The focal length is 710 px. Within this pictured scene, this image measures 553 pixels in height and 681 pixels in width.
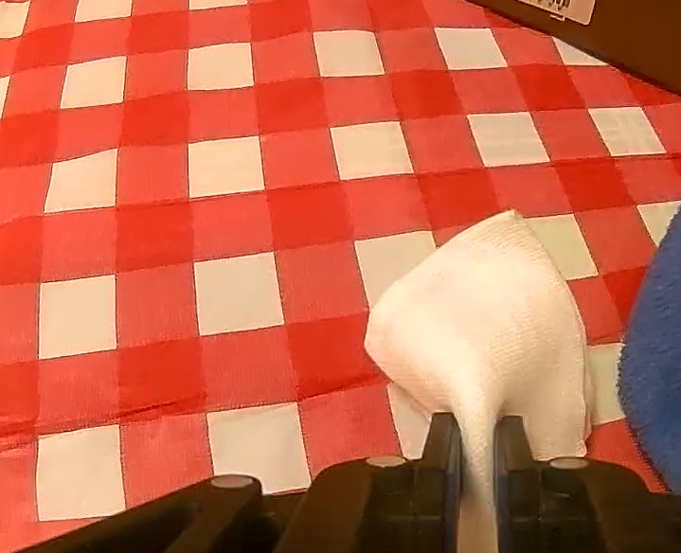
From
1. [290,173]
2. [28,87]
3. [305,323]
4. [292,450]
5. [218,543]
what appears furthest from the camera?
[28,87]

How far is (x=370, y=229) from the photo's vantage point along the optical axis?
0.787ft

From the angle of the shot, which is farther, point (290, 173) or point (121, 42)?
point (121, 42)

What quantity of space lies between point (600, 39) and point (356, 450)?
0.682ft

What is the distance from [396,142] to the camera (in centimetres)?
26.1

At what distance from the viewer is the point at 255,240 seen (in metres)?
0.236

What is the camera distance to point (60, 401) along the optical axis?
8.04 inches

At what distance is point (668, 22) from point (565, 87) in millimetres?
53

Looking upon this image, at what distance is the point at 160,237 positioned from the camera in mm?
236

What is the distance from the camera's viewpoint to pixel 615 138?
0.878 feet

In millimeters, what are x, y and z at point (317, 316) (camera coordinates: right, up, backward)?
(-7, -13, -222)

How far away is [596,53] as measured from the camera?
29.1 centimetres

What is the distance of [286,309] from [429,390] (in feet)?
0.246

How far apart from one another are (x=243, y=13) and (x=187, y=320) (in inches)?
5.98

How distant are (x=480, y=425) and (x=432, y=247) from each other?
0.332 feet

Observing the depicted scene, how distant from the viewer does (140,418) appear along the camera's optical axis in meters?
0.203

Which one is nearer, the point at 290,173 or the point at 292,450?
the point at 292,450

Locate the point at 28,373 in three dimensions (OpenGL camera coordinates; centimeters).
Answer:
(-10.0, -3.0, -20.8)

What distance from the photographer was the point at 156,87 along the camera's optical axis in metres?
0.274

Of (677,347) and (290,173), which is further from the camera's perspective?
(290,173)

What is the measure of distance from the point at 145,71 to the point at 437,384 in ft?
0.636

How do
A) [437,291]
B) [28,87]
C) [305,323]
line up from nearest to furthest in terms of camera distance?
1. [437,291]
2. [305,323]
3. [28,87]

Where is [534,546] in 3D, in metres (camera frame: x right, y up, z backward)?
(0.028, -0.042, -0.100)
